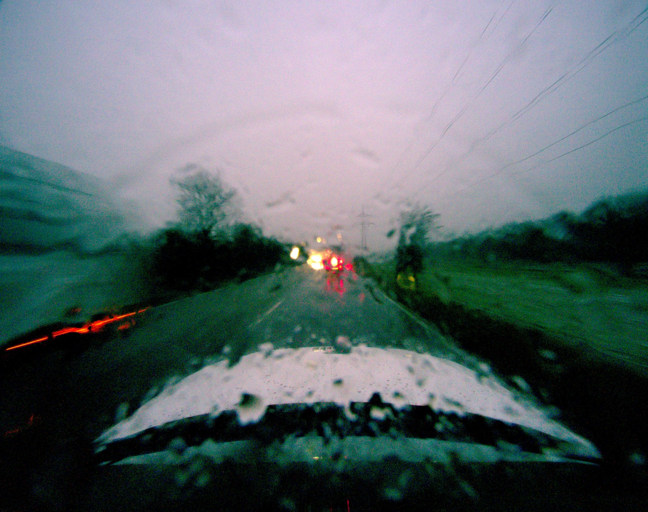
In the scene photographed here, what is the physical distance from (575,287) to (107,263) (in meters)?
42.9

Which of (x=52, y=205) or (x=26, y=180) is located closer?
(x=26, y=180)

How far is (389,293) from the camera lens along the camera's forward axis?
9890mm

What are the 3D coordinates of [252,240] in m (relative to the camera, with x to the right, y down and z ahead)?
(-9.71, -1.84, 31.08)

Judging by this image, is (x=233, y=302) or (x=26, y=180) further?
(x=233, y=302)

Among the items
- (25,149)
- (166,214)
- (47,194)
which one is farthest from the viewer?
(166,214)

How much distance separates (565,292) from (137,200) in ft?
126

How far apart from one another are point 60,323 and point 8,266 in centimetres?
79

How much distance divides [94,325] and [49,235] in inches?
48.6

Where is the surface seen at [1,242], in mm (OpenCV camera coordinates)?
(-3068, -115, 2274)

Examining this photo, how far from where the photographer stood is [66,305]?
9.19 ft

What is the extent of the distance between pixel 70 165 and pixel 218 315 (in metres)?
4.30

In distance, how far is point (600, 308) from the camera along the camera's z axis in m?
19.4

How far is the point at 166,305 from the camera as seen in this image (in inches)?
175

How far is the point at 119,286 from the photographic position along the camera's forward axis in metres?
3.54

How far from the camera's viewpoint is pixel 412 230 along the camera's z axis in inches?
783

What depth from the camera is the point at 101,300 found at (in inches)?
128

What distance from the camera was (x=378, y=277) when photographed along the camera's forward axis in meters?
16.2

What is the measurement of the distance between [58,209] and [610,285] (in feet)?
155

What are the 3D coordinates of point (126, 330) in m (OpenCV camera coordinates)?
(-2.98, 1.11, 3.58)

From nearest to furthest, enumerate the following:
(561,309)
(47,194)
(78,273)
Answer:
(47,194)
(78,273)
(561,309)

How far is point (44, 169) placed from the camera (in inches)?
107

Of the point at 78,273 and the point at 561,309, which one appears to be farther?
the point at 561,309
